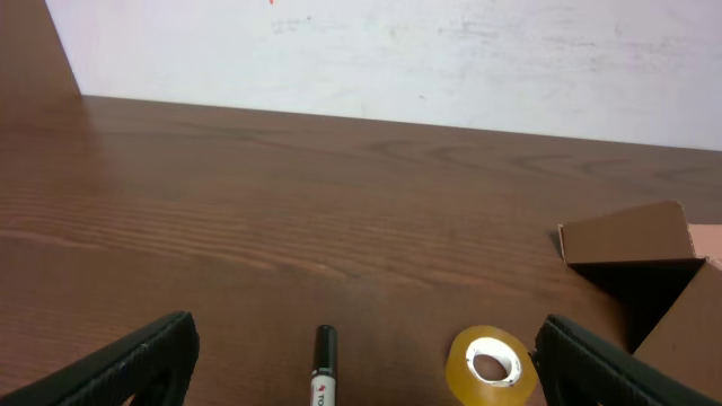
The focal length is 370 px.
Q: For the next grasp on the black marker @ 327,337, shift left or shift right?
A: left
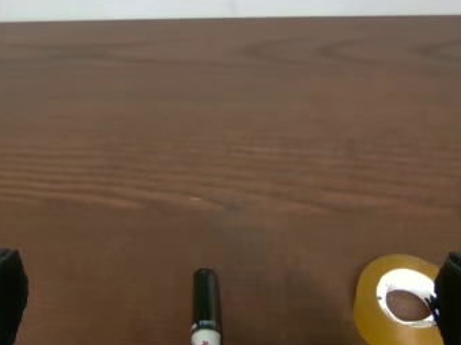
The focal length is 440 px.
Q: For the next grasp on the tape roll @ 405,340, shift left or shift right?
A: right
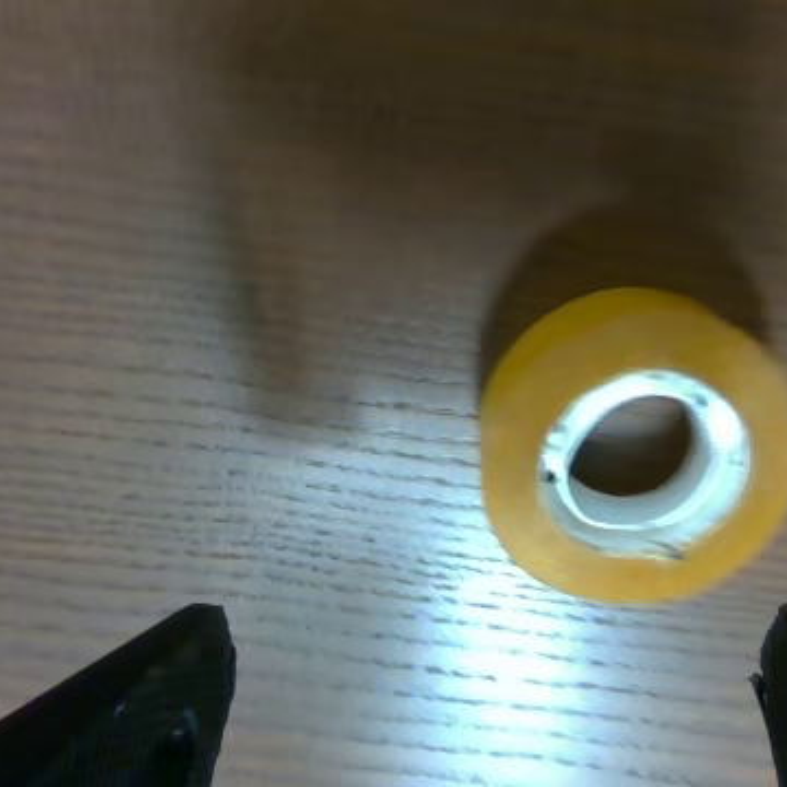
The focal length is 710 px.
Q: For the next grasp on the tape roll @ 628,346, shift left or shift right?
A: right
